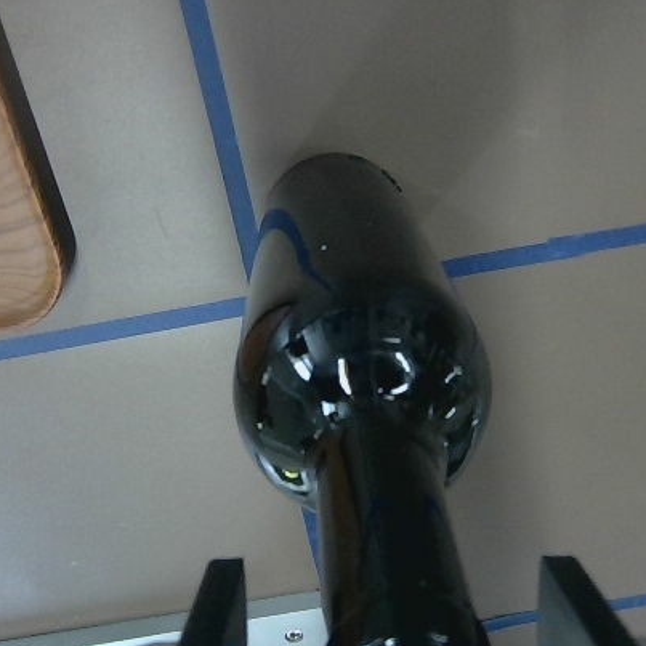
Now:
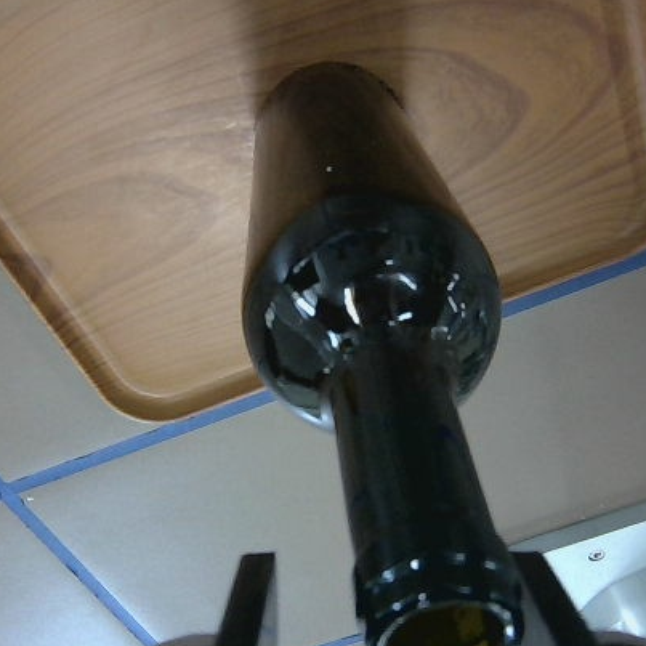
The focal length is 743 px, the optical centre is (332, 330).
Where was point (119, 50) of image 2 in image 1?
out of view
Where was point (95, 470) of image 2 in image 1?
out of view
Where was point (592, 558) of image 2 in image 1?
out of view
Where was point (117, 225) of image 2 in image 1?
out of view
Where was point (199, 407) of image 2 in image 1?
out of view
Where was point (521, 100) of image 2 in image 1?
out of view
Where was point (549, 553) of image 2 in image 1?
out of view
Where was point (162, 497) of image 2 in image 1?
out of view
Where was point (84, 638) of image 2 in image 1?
out of view
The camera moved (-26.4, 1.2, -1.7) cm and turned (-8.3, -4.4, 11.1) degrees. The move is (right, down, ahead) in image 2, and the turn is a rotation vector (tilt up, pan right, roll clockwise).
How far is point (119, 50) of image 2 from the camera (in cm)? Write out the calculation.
Match in image 1: out of view, so can't triangulate
Depth ≈ 30.4 cm
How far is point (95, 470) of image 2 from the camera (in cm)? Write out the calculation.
Match in image 1: out of view, so can't triangulate
Depth ≈ 43.2 cm
